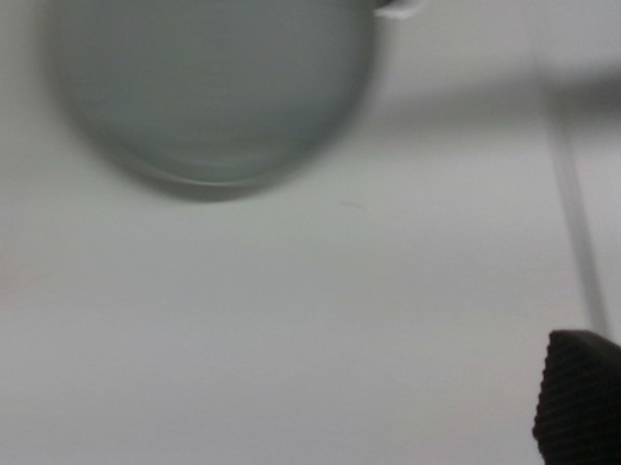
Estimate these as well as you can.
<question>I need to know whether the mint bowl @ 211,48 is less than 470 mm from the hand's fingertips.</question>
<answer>yes</answer>
